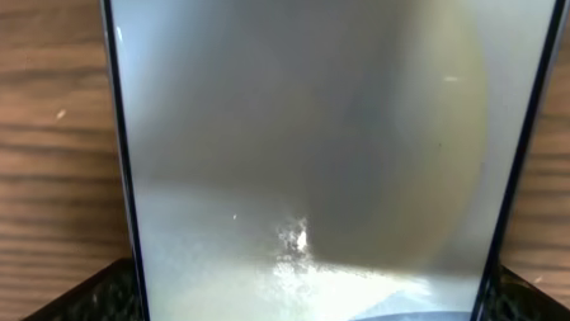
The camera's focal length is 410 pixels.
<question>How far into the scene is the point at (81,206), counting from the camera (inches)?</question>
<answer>The depth of the point at (81,206) is 3.9 in.</answer>
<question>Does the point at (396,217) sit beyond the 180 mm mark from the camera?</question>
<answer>No</answer>
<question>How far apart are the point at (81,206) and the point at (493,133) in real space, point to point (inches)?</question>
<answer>Taking depth into account, the point at (81,206) and the point at (493,133) are 3.5 in apart.</answer>
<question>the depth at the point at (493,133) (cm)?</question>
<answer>Along the camera's viewing axis, the point at (493,133) is 7.3 cm out.</answer>
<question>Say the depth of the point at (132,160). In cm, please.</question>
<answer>The camera sees the point at (132,160) at a depth of 8.4 cm.</answer>
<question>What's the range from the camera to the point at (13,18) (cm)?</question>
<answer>Seen from the camera, the point at (13,18) lies at a depth of 8.0 cm.</answer>
